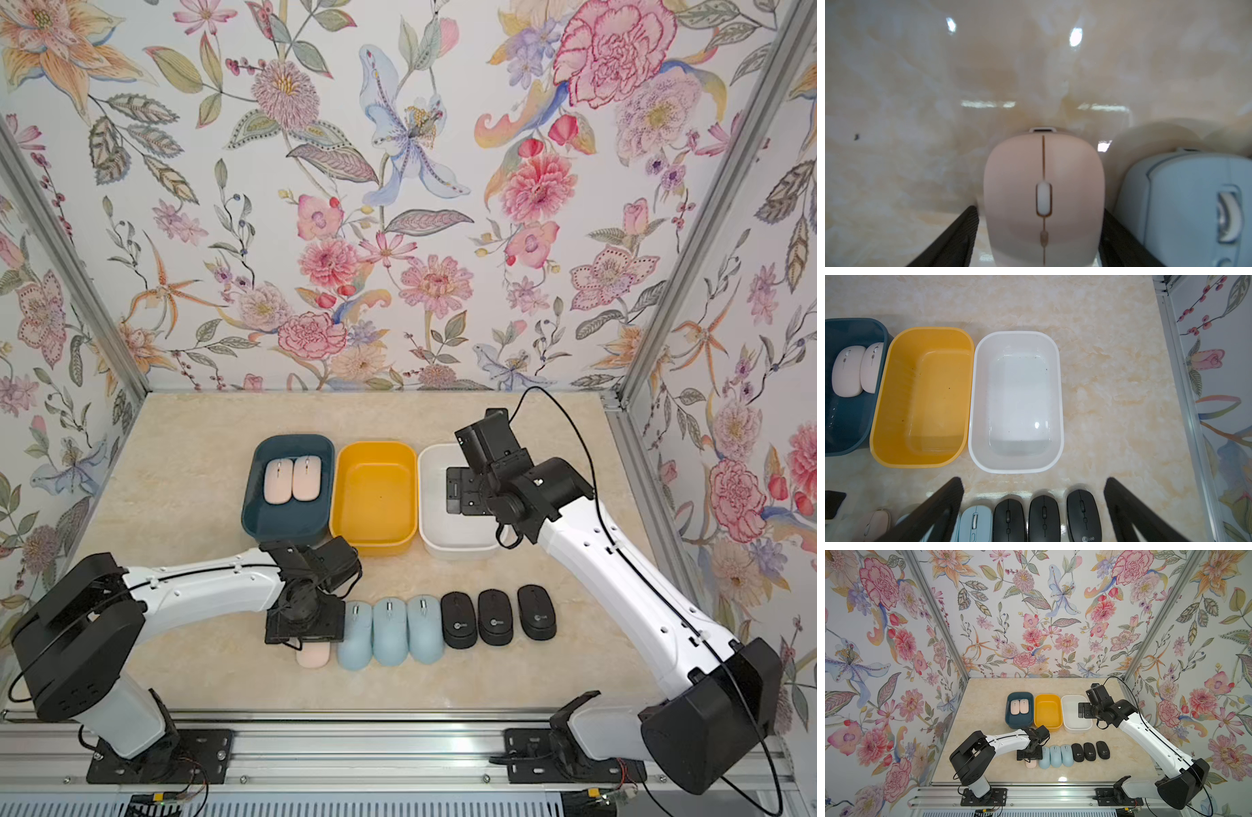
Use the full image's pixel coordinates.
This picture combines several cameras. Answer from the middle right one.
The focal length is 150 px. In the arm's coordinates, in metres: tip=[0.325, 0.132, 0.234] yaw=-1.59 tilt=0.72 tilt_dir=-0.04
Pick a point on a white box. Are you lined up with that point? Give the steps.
White box: at (973, 391)
Where the gripper would land if lowered straight down: (1032, 459)
Gap right in the picture ~ -0.108 m
Gap up in the picture ~ 0.112 m
Picture right, in the arm's axes = (cos(yaw), sin(yaw)) = (cos(-1.59), sin(-1.59)) = (-0.019, -1.000)
Picture up, in the arm's axes = (-sin(yaw), cos(yaw)) = (1.000, -0.019)
Move = gap right * picture right + gap up * picture up = -0.108 * (-0.019, -1.000) + 0.112 * (1.000, -0.019) = (0.114, 0.106) m
Target = tip + move = (0.325, 0.132) + (0.114, 0.106) = (0.439, 0.238) m
Length of the move = sqrt(0.114**2 + 0.106**2) = 0.156 m
Lined up (within 0.02 m)? 0.156 >= 0.02, so no
